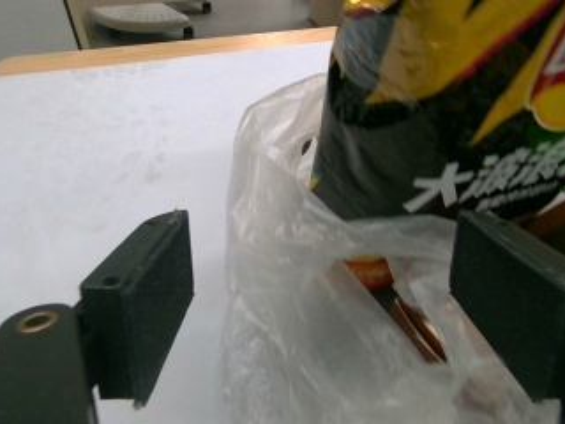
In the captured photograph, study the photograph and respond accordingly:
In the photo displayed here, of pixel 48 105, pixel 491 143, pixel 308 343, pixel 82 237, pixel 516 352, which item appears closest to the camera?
pixel 516 352

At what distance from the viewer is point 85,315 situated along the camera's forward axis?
0.07 meters

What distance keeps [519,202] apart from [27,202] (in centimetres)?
28.4

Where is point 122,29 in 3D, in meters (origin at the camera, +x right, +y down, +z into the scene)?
(-0.697, -0.796, 1.660)

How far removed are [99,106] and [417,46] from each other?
0.31 metres

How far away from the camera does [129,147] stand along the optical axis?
0.30 metres

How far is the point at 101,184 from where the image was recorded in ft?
0.89

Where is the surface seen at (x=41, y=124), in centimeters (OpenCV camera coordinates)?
(-19.7, -7.1, 31.1)

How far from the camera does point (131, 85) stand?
0.36 meters

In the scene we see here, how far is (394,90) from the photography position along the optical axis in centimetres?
11.6

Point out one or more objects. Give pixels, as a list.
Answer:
- bag [323,292]

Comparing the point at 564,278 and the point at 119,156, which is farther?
the point at 119,156

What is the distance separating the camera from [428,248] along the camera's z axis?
13.8 centimetres

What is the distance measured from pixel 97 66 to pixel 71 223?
0.23 m

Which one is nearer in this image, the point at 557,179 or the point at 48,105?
the point at 557,179

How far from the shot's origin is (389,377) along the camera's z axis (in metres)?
0.17

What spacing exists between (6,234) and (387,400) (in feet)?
0.78

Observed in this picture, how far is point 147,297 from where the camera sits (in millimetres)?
74
